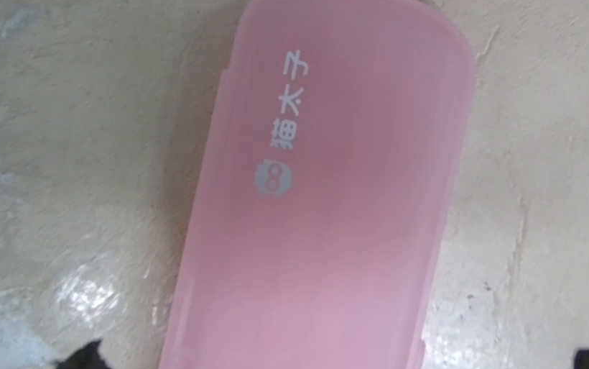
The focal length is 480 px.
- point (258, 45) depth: 130mm
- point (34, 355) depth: 162mm
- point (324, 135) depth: 136mm
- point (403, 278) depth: 145mm
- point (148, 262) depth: 160mm
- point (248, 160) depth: 136mm
